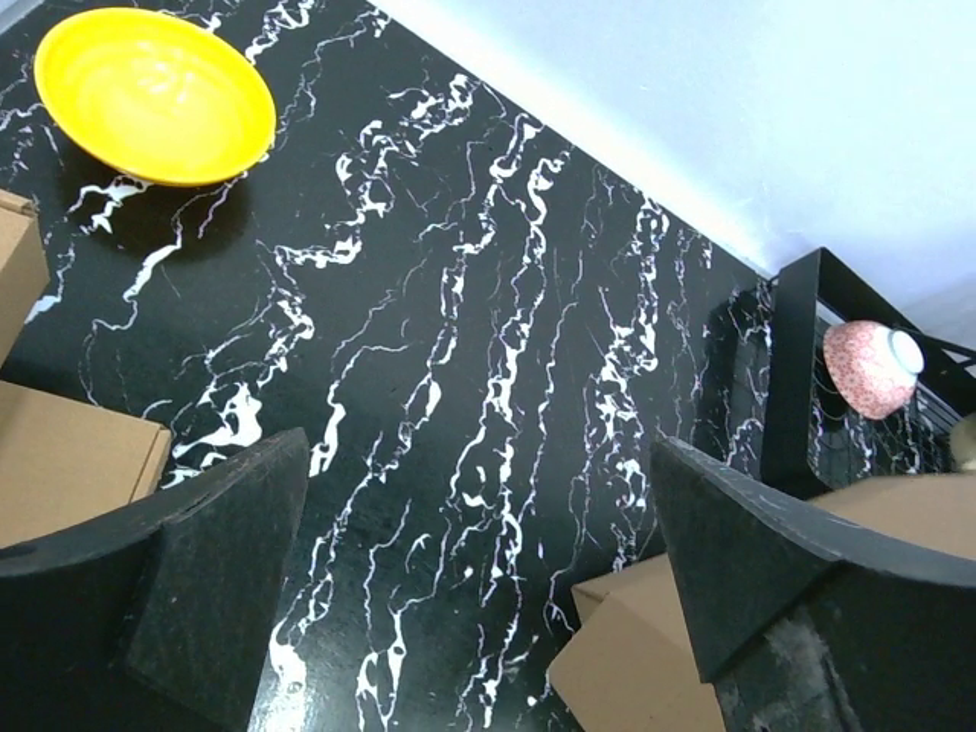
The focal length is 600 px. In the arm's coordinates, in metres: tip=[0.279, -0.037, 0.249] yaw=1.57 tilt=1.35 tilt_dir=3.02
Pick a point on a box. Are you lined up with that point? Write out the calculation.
Box: pixel (77, 461)
Going straight down, the gripper lands at: (287, 563)
Error right in the picture ≈ -0.107 m
Error up in the picture ≈ 0.027 m
Picture right, in the arm's axes = (cos(yaw), sin(yaw)) = (cos(1.57), sin(1.57)) = (0.001, 1.000)
Picture up, in the arm's axes = (-sin(yaw), cos(yaw)) = (-1.000, 0.001)
Move = error right × picture right + error up × picture up = -0.107 × (0.001, 1.000) + 0.027 × (-1.000, 0.001) = (-0.027, -0.107) m
Target = tip + move = (0.279, -0.037) + (-0.027, -0.107) = (0.252, -0.144) m
Distance to move = √((-0.027)² + (-0.107)²) = 0.110 m
Lined up (within 0.02 m)? 0.110 ≥ 0.02, so no
